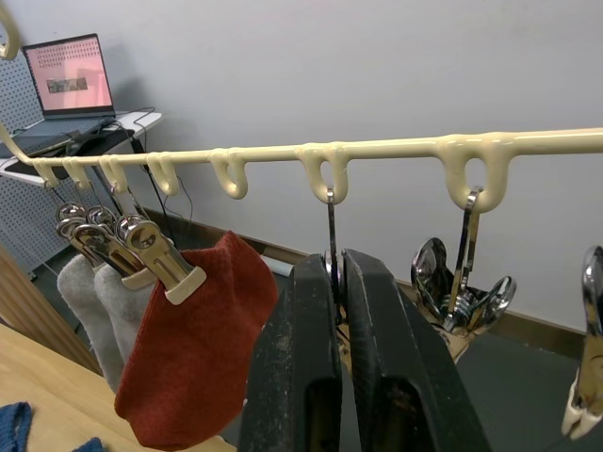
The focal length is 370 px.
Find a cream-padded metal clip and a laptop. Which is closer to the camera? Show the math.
Cream-padded metal clip: pixel (160, 164), depth ≈ 15.0 cm
Laptop: pixel (68, 71), depth ≈ 109.1 cm
Comparison: 15.0 < 109.1
Answer: cream-padded metal clip
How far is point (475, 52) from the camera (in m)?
0.655
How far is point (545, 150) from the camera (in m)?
0.088
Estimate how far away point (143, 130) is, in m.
1.001
